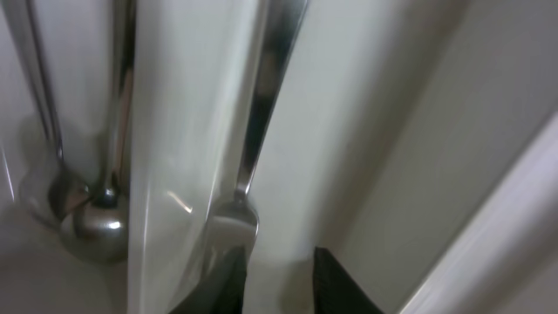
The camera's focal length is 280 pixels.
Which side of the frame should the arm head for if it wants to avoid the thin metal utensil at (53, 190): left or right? right
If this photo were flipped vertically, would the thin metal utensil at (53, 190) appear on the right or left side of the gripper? left
